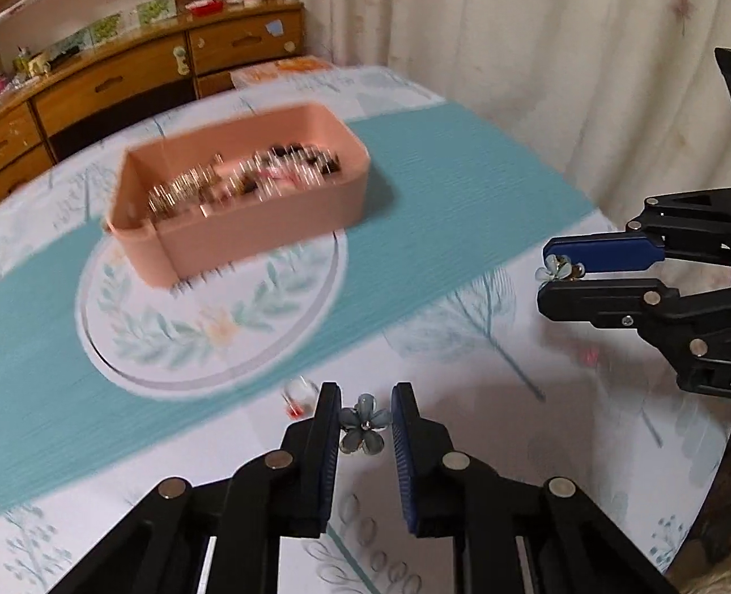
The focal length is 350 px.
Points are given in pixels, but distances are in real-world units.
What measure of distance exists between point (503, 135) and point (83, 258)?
17.49 inches

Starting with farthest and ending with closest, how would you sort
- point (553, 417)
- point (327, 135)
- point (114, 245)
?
point (327, 135), point (114, 245), point (553, 417)

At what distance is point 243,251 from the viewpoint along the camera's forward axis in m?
0.212

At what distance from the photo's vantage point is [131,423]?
0.150 meters

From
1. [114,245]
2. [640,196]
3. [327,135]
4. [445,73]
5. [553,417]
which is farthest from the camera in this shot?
[445,73]

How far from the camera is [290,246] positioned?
228 mm

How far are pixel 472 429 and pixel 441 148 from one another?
266mm

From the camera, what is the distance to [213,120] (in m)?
0.345

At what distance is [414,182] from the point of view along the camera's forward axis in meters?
0.280

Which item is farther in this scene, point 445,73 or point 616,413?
point 445,73

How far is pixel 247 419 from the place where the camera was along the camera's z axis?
159 millimetres

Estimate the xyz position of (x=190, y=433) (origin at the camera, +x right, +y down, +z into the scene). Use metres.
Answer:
(-0.089, 0.069, 0.151)

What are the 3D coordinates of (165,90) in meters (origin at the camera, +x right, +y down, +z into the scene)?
(-0.578, -0.606, 0.760)

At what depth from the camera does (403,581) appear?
0.117 metres

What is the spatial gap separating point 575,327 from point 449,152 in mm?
206

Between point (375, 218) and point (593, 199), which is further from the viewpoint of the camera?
point (593, 199)

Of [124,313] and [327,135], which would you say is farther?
[327,135]

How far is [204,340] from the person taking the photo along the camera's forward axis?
18.3 centimetres

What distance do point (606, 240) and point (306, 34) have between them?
1.104 metres

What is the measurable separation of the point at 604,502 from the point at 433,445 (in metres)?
0.147

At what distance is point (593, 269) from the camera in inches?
5.50

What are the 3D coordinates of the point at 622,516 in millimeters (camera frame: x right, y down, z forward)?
(149, 124, 128)

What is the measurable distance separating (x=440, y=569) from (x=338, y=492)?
62mm
